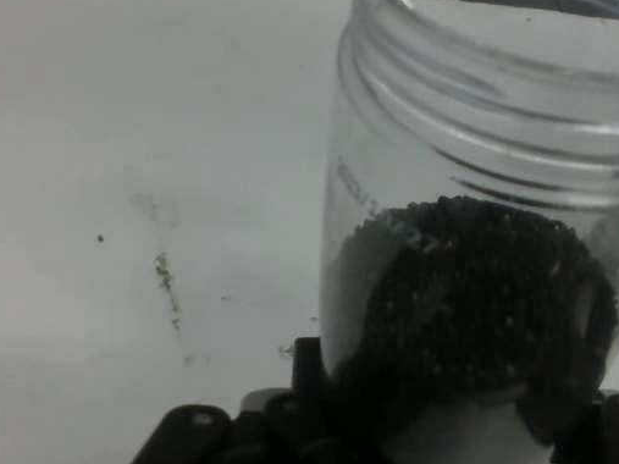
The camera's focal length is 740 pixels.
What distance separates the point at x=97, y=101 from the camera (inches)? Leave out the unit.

14.5

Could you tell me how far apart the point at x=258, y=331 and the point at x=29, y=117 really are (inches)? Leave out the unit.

6.4

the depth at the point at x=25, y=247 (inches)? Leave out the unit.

11.6

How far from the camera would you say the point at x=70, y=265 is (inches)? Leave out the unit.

11.5

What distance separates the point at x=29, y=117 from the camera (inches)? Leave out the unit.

13.9

